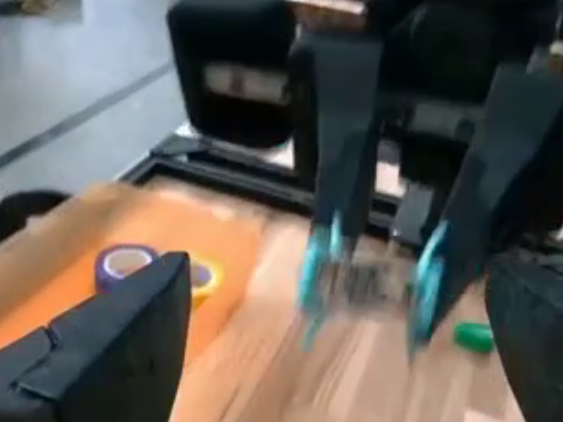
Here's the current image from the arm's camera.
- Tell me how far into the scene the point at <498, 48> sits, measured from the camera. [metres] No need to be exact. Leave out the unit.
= 0.18
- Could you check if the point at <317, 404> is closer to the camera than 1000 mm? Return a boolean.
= True
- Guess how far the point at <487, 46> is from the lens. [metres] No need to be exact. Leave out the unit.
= 0.18
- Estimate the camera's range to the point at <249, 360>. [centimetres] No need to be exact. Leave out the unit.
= 52
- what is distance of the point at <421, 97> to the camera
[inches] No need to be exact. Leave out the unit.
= 8
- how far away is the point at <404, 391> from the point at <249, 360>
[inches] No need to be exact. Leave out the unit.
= 5
